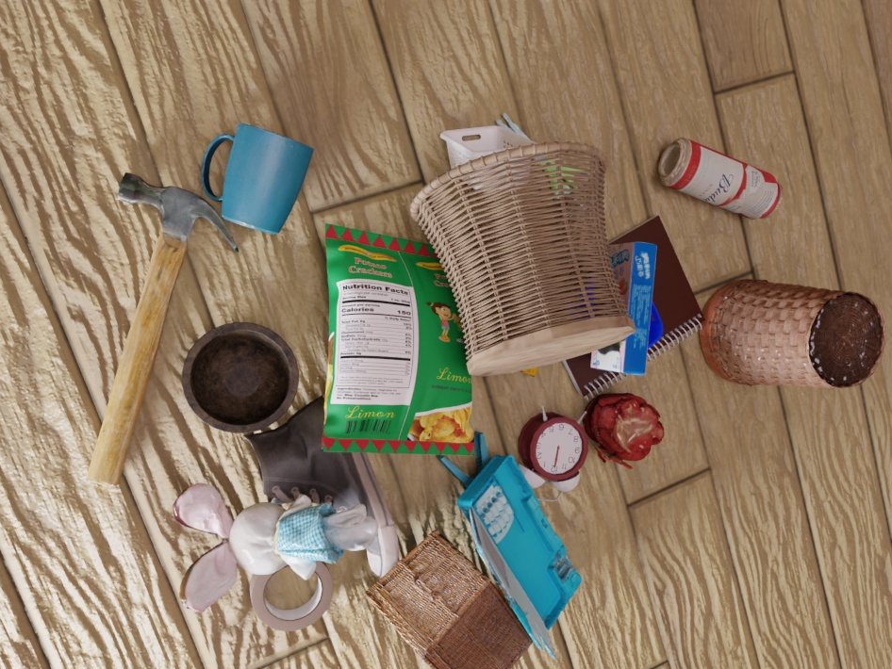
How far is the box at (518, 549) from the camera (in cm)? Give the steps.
Edges: (466, 478), (554, 648)
Actual size ~ 23.5 cm
Size in pixels = sqrt((554 - 466)**2 + (648 - 478)**2) = 191 px
Focal length ~ 870 px
Distance = focal length * actual size / size in pixels = 870 * 23.5 / 191 = 107.0 cm
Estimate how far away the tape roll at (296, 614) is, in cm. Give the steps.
Edges: (249, 594), (332, 594)
Actual size ~ 9.8 cm
Size in pixels = 332 - 249 = 83 px
Distance = focal length * actual size / size in pixels = 870 * 9.8 / 83 = 102.7 cm
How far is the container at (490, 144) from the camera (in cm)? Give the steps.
Edges: (450, 167), (533, 141)
Actual size ~ 10.2 cm
Size in pixels = sqrt((533 - 450)**2 + (167 - 141)**2) = 87 px
Distance = focal length * actual size / size in pixels = 870 * 10.2 / 87 = 102.0 cm
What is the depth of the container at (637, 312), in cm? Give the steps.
Edges: (647, 270), (628, 352)
Actual size ~ 10.8 cm
Size in pixels = sqrt((647 - 628)**2 + (352 - 270)**2) = 84 px
Distance = focal length * actual size / size in pixels = 870 * 10.8 / 84 = 111.9 cm
